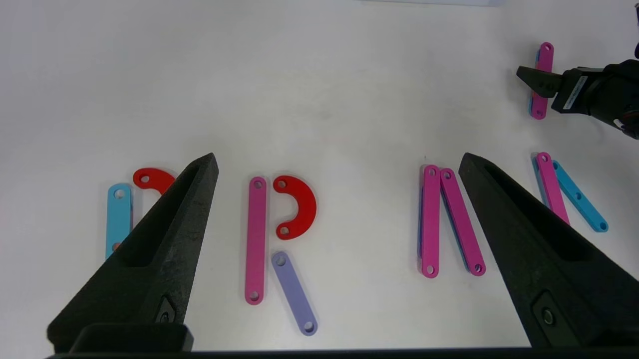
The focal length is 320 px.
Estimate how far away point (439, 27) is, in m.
0.46
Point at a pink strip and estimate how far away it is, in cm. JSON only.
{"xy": [258, 187], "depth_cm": 34.4}
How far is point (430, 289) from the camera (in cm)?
36.0
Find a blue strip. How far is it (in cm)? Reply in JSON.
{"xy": [589, 212], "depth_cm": 42.0}
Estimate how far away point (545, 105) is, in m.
0.45
